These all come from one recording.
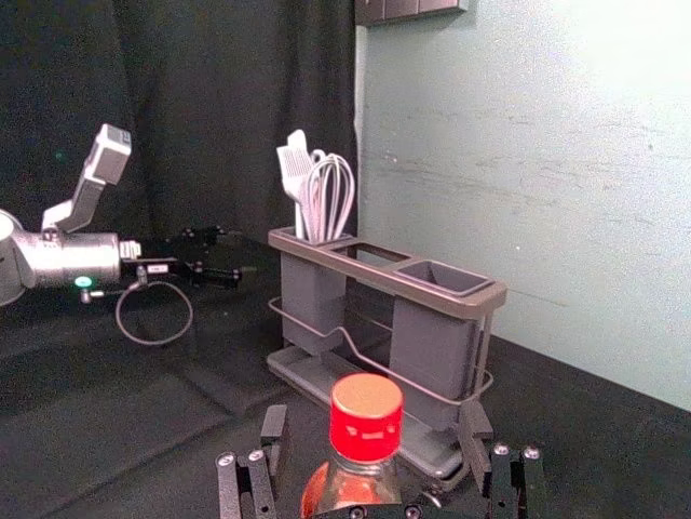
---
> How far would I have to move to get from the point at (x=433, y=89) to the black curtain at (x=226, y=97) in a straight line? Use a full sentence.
The vector from the point at (x=433, y=89) to the black curtain at (x=226, y=97) has a length of 43.4 cm.
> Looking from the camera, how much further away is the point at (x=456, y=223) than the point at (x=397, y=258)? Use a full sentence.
The difference in camera distance, the point at (x=456, y=223) minus the point at (x=397, y=258), is 54.6 cm.
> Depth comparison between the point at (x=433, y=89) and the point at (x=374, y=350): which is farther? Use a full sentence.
Checking the point at (x=433, y=89) against the point at (x=374, y=350), the farther from the camera turns out to be the point at (x=433, y=89).
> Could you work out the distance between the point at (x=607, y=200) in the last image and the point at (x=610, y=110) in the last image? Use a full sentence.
The Euclidean distance from the point at (x=607, y=200) in the last image to the point at (x=610, y=110) in the last image measures 14.5 cm.
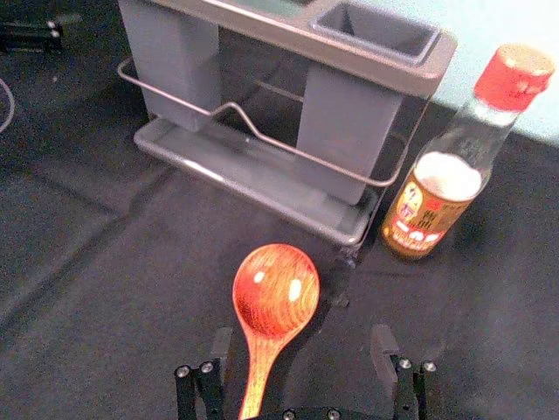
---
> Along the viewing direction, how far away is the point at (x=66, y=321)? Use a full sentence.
The point at (x=66, y=321) sits 23.6 cm from the camera.
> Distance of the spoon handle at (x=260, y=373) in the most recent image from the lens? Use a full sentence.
The spoon handle at (x=260, y=373) in the most recent image has a depth from the camera of 21.8 cm.
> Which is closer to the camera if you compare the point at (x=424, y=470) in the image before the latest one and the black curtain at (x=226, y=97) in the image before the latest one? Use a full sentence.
Of the point at (x=424, y=470) in the image before the latest one and the black curtain at (x=226, y=97) in the image before the latest one, the lower depth value goes to the point at (x=424, y=470) in the image before the latest one.
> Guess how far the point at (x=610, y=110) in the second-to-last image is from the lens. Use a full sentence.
In camera coordinates, the point at (x=610, y=110) in the second-to-last image has a depth of 68.1 cm.
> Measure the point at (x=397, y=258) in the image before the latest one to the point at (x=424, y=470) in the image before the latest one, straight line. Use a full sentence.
A string stretched from the point at (x=397, y=258) in the image before the latest one to the point at (x=424, y=470) in the image before the latest one would measure 17.6 cm.
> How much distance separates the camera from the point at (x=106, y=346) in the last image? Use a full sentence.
Measured from the camera, the point at (x=106, y=346) in the last image is 22.9 cm away.
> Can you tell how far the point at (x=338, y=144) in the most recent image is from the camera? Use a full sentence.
The estimated depth of the point at (x=338, y=144) in the most recent image from the camera is 23.9 cm.
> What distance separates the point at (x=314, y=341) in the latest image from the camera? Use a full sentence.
From where the picture was taken, the point at (x=314, y=341) in the latest image is about 24.5 cm away.
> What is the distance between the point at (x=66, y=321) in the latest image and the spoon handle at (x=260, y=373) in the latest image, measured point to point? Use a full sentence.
A straight line from the point at (x=66, y=321) in the latest image to the spoon handle at (x=260, y=373) in the latest image would be 13.9 cm long.
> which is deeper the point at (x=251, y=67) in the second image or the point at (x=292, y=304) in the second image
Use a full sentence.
Of the point at (x=251, y=67) in the second image and the point at (x=292, y=304) in the second image, the more distant from the viewpoint is the point at (x=251, y=67) in the second image.
